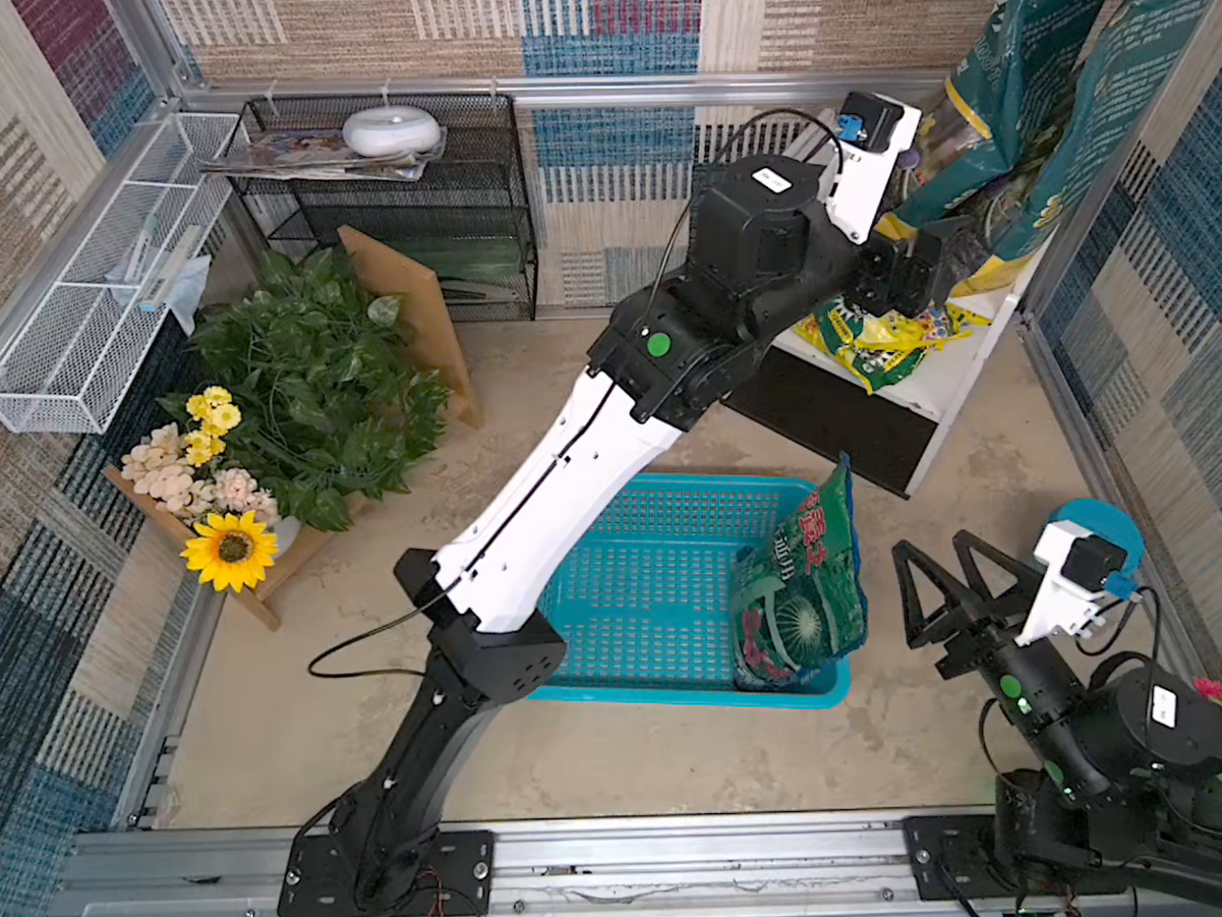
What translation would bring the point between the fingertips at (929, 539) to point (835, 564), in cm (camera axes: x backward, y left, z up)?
-7.7, 5.9, -3.8
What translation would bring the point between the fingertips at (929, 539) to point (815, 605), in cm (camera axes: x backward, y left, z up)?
-10.1, 7.2, -8.3
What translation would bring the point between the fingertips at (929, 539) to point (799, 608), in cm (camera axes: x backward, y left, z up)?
-11.7, 8.4, -9.1
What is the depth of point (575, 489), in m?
0.48
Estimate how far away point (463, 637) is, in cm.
48.5
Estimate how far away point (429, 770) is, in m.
0.60
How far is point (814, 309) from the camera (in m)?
0.53
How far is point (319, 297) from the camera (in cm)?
87.9
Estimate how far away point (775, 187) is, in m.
0.45
